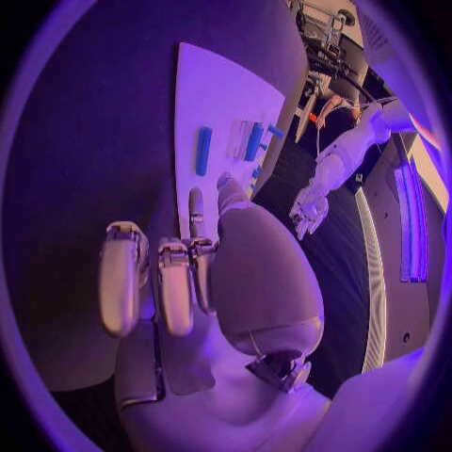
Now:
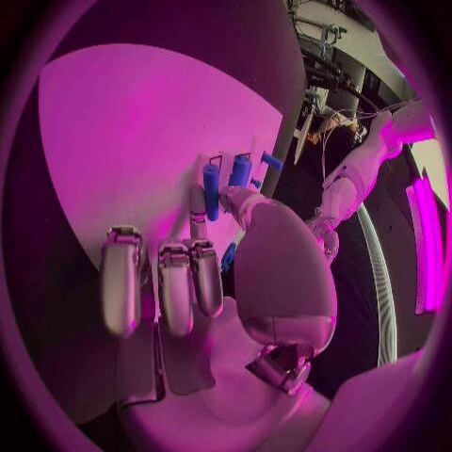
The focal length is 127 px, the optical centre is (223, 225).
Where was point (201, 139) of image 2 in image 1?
[237, 110]
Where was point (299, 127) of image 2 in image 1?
[302, 106]
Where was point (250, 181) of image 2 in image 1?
[259, 144]
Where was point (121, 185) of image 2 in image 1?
[201, 124]
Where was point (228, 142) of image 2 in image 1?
[249, 114]
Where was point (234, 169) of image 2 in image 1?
[253, 130]
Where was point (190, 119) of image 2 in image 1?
[234, 98]
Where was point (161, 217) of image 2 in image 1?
[212, 152]
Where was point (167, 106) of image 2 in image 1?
[225, 89]
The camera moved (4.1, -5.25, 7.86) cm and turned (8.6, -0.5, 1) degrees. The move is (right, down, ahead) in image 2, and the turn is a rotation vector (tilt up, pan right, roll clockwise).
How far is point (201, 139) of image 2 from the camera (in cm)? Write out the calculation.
Match in image 1: (237, 110)
Lens distortion: too large to triangulate
Depth ~ 10.9 cm
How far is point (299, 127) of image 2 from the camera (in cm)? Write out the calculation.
Match in image 1: (302, 106)
Lens distortion: too large to triangulate
Depth ~ 120.1 cm
